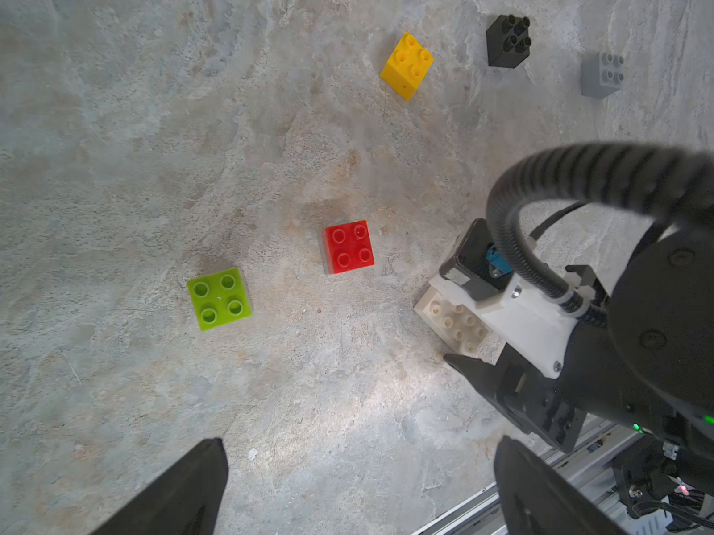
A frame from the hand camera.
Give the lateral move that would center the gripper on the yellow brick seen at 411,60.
right by 4.0 cm
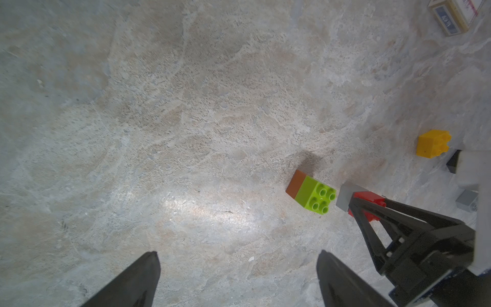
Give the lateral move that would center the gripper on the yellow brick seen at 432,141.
right by 28.5 cm
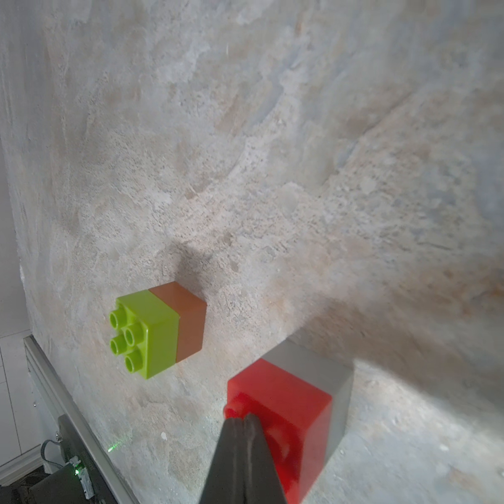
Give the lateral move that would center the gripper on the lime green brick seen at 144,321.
left by 4.8 cm
